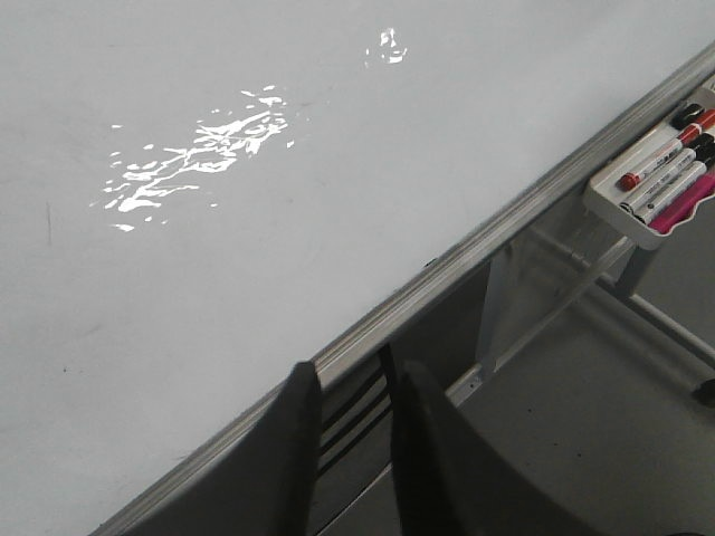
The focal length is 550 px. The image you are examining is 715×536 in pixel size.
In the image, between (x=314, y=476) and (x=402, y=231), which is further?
(x=402, y=231)

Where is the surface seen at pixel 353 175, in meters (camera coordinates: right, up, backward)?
(-0.002, 0.037, -0.289)

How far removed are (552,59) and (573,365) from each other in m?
0.925

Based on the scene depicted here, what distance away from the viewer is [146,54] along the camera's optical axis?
0.234m

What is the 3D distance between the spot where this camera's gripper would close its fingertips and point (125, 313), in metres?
0.162

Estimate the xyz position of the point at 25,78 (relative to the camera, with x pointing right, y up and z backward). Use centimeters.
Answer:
(-12.8, 6.4, -21.4)

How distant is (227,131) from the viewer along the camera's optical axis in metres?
0.255

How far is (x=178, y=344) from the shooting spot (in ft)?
0.839

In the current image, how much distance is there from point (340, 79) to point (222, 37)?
2.37 inches

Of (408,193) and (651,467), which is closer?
(408,193)

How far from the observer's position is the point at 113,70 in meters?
0.229

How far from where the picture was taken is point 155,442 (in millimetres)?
257

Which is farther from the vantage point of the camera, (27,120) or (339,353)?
(339,353)

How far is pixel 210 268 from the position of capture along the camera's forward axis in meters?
0.259

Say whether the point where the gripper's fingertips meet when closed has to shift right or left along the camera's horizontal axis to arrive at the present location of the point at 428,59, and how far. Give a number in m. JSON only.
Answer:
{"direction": "right", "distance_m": 0.039}

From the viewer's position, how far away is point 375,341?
30.5 cm

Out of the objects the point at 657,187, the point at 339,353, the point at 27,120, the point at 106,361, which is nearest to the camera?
the point at 27,120

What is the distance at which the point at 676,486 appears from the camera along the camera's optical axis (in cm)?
99.0

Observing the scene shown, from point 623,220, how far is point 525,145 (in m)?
0.219

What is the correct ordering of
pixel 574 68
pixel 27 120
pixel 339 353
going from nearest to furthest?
pixel 27 120 < pixel 339 353 < pixel 574 68

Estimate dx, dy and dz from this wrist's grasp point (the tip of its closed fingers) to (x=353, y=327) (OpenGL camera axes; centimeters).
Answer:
(-0.2, -1.2, -18.4)

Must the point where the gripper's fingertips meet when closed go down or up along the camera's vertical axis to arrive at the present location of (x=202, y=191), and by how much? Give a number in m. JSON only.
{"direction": "up", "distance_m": 0.058}

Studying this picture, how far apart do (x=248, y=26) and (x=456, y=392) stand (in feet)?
1.732

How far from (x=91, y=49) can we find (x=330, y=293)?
154 millimetres

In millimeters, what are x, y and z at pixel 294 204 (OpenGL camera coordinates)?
(-32, 20, -275)

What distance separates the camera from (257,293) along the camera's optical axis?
0.271 meters

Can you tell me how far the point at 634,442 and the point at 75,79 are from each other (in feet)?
3.663
